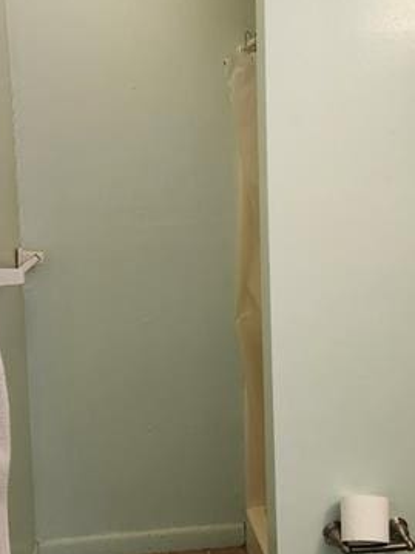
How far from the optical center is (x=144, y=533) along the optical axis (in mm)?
3104

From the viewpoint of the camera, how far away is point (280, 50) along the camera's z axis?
6.32 ft

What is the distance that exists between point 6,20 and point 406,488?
202 centimetres

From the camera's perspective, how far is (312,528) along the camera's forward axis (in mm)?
2066

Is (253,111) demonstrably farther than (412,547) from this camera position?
Yes

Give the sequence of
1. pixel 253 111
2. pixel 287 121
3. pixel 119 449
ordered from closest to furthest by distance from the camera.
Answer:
pixel 287 121
pixel 253 111
pixel 119 449

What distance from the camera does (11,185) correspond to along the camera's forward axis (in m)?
2.75

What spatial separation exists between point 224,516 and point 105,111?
1.62m

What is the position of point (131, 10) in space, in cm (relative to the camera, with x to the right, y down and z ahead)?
(-27, -96, 286)

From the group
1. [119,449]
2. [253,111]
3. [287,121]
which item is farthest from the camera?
[119,449]

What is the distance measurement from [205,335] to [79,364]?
1.59ft

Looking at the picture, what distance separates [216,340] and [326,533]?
113 cm

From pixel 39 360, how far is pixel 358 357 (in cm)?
137

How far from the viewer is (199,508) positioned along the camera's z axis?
3.12 meters

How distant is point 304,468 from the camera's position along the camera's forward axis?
2052 mm

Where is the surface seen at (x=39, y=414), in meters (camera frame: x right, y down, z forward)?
(-0.62, 0.51, 2.99)

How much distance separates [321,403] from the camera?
2.05 metres

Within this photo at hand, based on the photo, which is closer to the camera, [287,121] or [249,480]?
[287,121]

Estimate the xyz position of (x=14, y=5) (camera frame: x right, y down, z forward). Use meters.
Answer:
(-0.67, -0.95, 2.78)

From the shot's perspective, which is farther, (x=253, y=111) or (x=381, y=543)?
(x=253, y=111)

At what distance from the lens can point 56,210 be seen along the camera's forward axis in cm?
292

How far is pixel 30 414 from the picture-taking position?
9.76 ft

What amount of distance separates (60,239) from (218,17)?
1006mm
